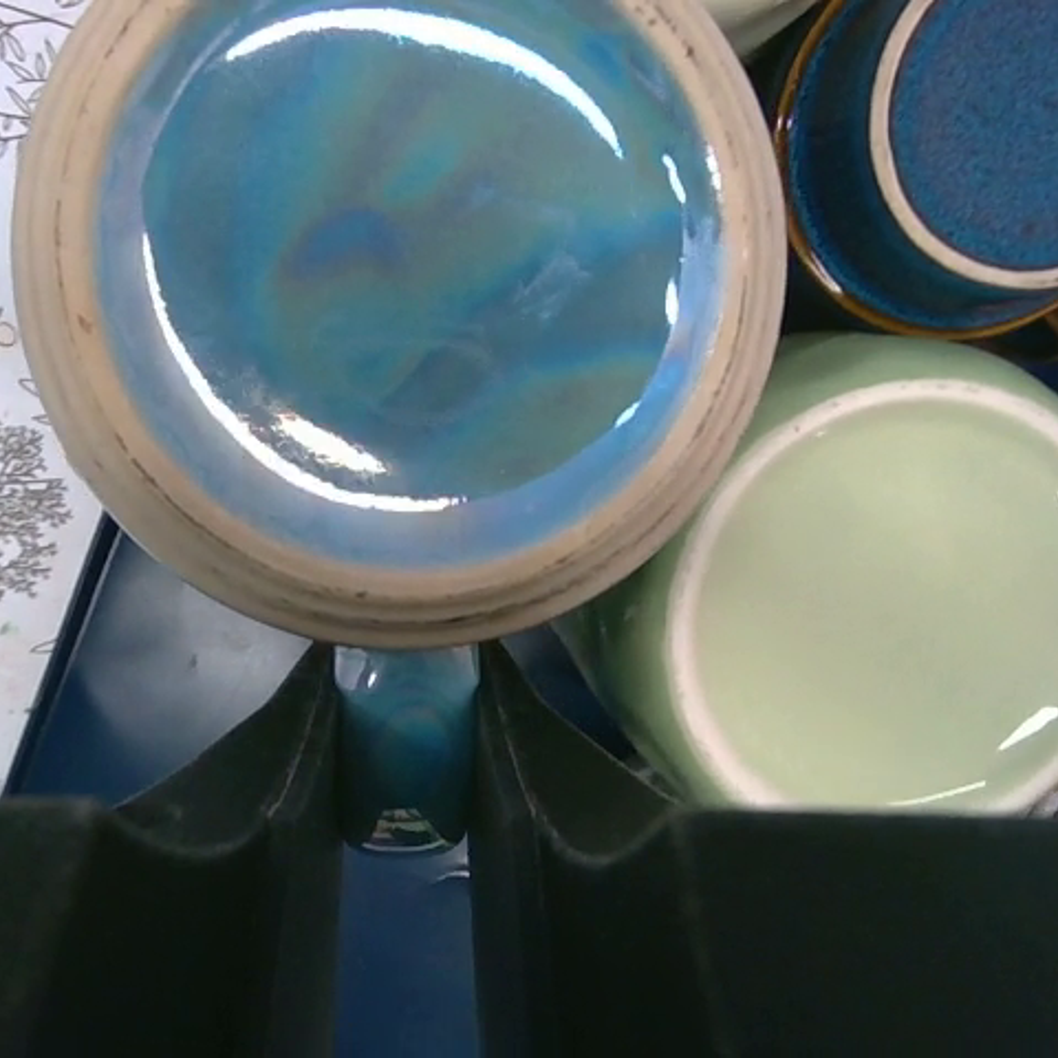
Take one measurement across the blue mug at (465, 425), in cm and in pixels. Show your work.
True size ≈ 7.4 cm
Opposite edges: (54, 425), (743, 425)
Size in pixels = 743 − 54 = 689 px
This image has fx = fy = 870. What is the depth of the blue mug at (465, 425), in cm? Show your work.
Depth = focal length × true size ÷ size in pixels = 870 × 7.4 ÷ 689 = 9.3 cm
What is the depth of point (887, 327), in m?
0.141
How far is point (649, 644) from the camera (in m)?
0.125
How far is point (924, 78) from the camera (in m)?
0.119
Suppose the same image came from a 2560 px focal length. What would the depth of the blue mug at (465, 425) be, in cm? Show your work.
Depth = focal length × true size ÷ size in pixels = 2560 × 7.4 ÷ 689 = 27.5 cm
